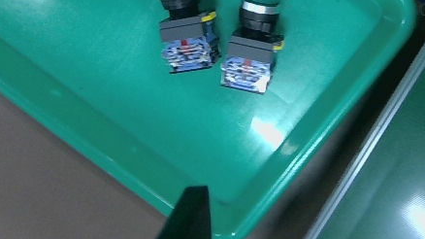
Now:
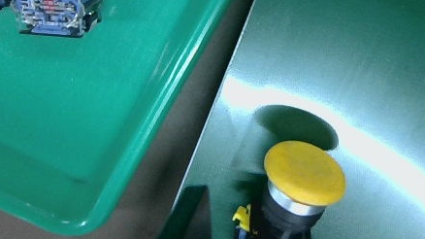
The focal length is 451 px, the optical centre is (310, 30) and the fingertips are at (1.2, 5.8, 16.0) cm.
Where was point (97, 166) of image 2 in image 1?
[240, 193]
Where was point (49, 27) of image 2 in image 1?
[242, 84]
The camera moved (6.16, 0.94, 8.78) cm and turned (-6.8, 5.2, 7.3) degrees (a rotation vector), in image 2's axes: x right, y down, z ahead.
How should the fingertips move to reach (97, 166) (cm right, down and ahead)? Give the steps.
Same point in image 1: (240, 193)
Lens distortion: small
Corrected for the turn = (240, 193) rotated by (6.8, -5.2, -7.3) degrees = (218, 147)
Shift in x = 218 - 97 = 121 px
Pixels from centre = 218 - 310 = -92 px
Depth = (focal length · move right - pixels from centre · move ahead) / shift = (451 · 6.16 - (-92) · 8.78) / 121 = (2778.16 - (-807.76)) / 121 = 3585.92 / 121 = 29.6 cm
Right of the camera = (x - centre x) · depth / focal length = (97 - 310) · 29.6 / 451 = -14.0 cm
Down from the camera = (y - centre y) · depth / focal length = (166 - 30) · 29.6 / 451 = 8.9 cm
Offset = (right, down, depth) - fingertips = (-14.0, 8.9, 29.6) - (1.2, 5.8, 16.0) = (-15.2, 3.1, 13.6) cm
Between the fingers? no
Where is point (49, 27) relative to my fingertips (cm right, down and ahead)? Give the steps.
Same point in image 1: (242, 84)
Lens distortion: small
Corrected for the turn = (242, 84) rotated by (6.8, -5.2, -7.3) degrees = (204, 42)
Shift in x = 204 - 49 = 155 px
Pixels from centre = 204 - 310 = -106 px
Depth = (focal length · move right - pixels from centre · move ahead) / shift = (451 · 6.16 - (-106) · 8.78) / 155 = (2778.16 - (-930.68)) / 155 = 3708.84 / 155 = 23.9 cm
Right of the camera = (x - centre x) · depth / focal length = (49 - 310) · 23.9 / 451 = -13.8 cm
Down from the camera = (y - centre y) · depth / focal length = (27 - 30) · 23.9 / 451 = -0.2 cm
Offset = (right, down, depth) - fingertips = (-13.8, -0.2, 23.9) - (1.2, 5.8, 16.0) = (-15.0, -6.0, 7.9) cm
Between the fingers? no
